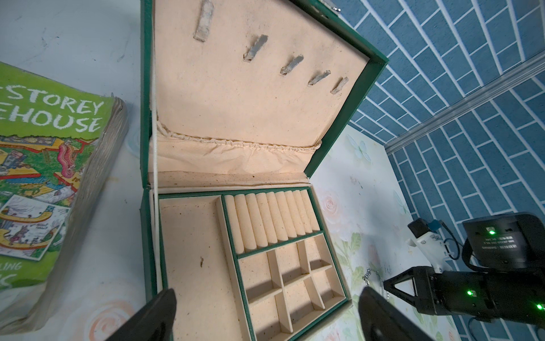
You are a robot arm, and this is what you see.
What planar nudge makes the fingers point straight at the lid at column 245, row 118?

0.022 m left and 0.054 m up

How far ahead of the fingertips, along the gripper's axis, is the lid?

about 0.141 m

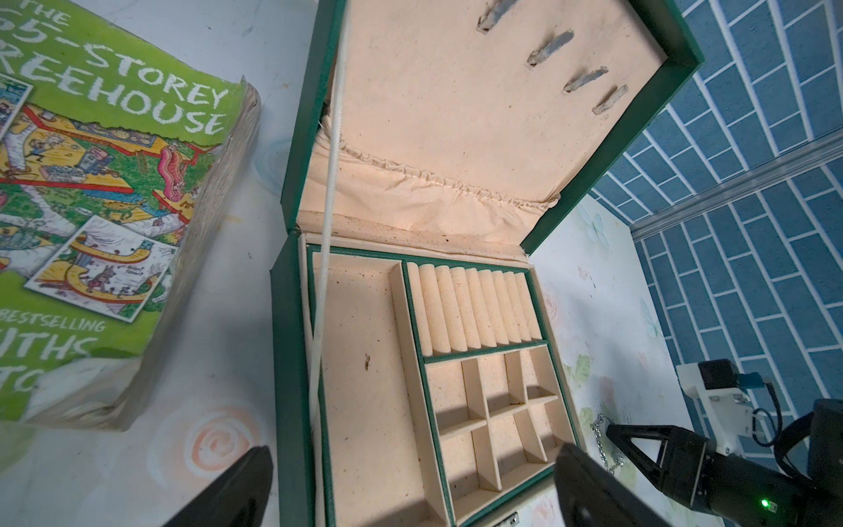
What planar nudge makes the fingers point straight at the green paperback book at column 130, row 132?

0.151 m left and 0.084 m up

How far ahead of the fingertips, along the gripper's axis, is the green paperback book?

about 0.113 m

